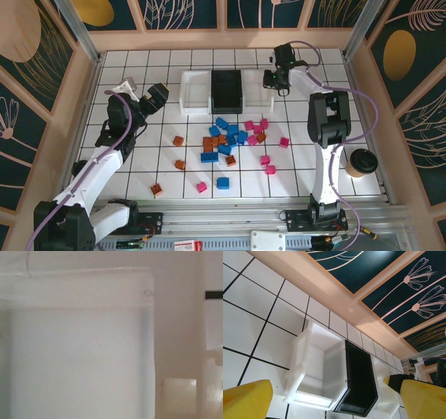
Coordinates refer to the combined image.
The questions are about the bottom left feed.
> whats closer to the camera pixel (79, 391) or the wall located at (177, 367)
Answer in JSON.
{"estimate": "wall located at (177, 367)"}
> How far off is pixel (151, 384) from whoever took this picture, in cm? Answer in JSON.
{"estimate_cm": 14.5}
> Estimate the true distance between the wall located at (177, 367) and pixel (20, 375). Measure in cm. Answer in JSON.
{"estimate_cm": 12.4}
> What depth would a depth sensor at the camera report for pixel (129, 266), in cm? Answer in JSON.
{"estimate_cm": 6.8}
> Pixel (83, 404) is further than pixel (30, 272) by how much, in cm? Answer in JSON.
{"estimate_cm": 8.2}
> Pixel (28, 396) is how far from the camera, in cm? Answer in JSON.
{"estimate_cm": 17.0}
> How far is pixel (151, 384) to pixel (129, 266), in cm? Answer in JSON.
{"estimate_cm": 8.7}
